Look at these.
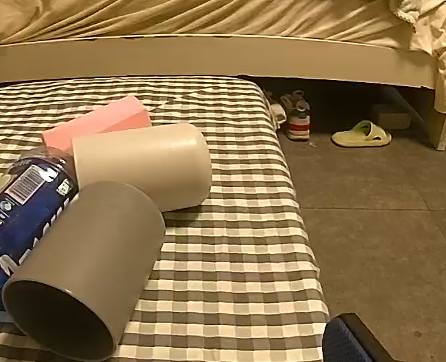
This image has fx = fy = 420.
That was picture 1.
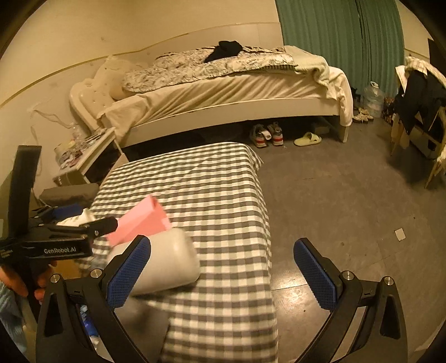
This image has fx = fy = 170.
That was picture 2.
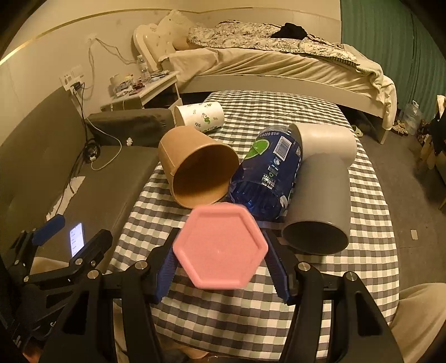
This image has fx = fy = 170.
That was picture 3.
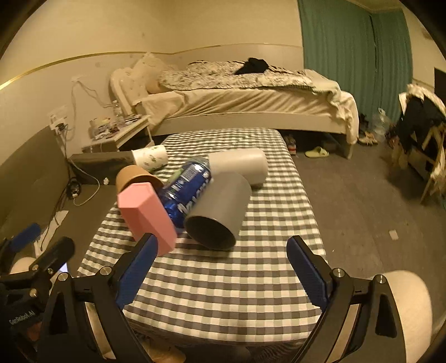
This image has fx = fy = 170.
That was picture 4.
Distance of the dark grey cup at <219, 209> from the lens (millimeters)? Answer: about 200 millimeters
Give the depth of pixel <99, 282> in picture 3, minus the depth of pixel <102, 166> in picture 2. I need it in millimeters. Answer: -956 millimeters
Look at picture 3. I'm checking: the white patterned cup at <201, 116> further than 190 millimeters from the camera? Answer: yes
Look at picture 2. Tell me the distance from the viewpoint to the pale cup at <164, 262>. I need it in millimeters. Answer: about 153 millimeters
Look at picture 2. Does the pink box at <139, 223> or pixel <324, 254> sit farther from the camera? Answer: pixel <324, 254>
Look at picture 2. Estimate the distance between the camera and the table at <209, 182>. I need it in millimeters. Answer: about 322 millimeters
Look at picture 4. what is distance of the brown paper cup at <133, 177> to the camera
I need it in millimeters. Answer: about 242 millimeters
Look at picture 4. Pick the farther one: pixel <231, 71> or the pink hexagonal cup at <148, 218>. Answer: pixel <231, 71>
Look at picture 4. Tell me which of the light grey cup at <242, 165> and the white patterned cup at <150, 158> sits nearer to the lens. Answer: the light grey cup
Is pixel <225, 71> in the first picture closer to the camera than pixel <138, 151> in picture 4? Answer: no
